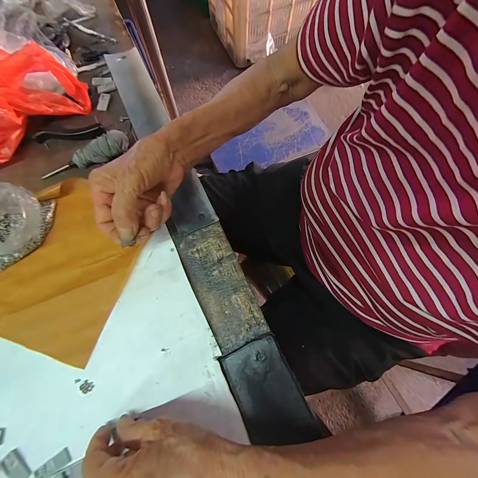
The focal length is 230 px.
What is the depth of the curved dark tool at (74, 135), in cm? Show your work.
Edges: (34, 140), (105, 129)
Actual size across the line of sight ≈ 10.1 cm
Apparent size = √((105 - 34)² + (140 - 129)²) = 72 px
Distance from the camera = focal length × actual size / apparent size = 230 × 10.1 / 72 = 32.3 cm
